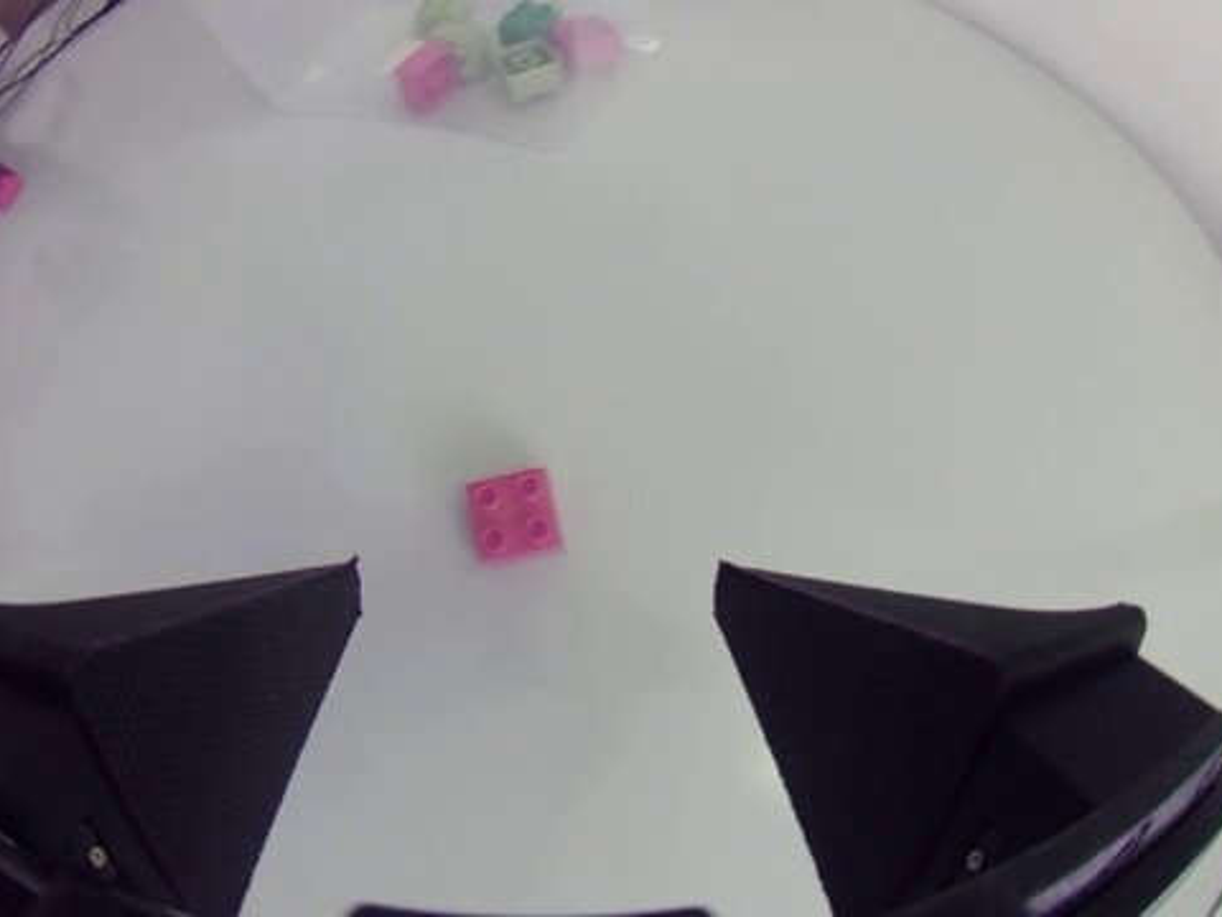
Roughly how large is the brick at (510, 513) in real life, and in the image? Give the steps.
Physical span ~ 3.2 cm
Opposite edges: (503, 475), (519, 558)
Span in pixels = sqrt((519 - 503)**2 + (558 - 475)**2) = 85 px
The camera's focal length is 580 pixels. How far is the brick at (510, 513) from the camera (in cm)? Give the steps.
Distance = focal length * physical span / span in pixels = 580 * 3.2 / 85 = 21.8 cm
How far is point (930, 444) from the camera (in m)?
0.22
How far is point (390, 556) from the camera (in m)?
0.23
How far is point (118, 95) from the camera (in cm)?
39.3
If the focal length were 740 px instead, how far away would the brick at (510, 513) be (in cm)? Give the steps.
Distance = focal length * physical span / span in pixels = 740 * 3.2 / 85 = 27.9 cm
